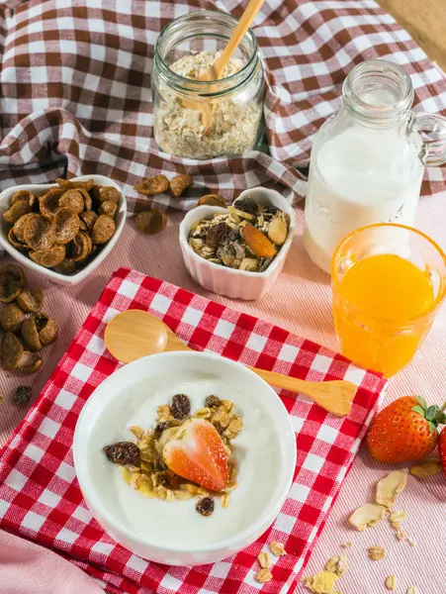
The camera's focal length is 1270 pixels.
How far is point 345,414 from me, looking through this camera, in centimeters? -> It's roughly 75 cm from the lens.
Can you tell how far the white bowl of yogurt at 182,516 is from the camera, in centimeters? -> Estimated at 70 cm.
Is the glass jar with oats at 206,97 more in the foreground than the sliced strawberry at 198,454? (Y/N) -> N
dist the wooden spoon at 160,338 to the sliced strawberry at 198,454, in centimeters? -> Best guess: 10 cm.
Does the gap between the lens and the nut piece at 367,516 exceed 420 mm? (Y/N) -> Y
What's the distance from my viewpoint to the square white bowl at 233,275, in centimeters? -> Looks like 79 cm.
